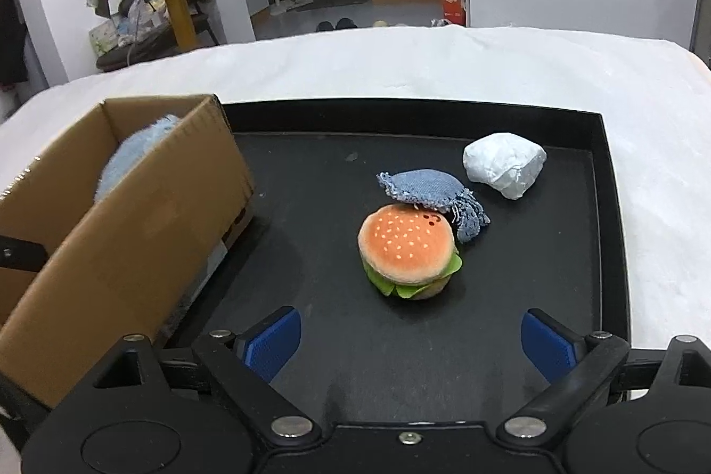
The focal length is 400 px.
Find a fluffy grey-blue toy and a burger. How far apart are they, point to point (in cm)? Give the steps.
Fluffy grey-blue toy: pixel (439, 190), depth ≈ 20.0 cm
Burger: pixel (406, 246), depth ≈ 18.0 cm
Offset across the image ≈ 3.1 cm
Depth offset = 20.0 - 18.0 = 2.0 cm
Distance = sqrt(offset across the image^2 + depth offset^2) = sqrt(3.1^2 + 2.0^2) = 3.7 cm
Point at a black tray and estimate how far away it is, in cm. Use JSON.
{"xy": [373, 357], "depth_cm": 16.9}
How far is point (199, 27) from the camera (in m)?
1.297
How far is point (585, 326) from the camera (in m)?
0.166
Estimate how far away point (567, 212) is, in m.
0.216
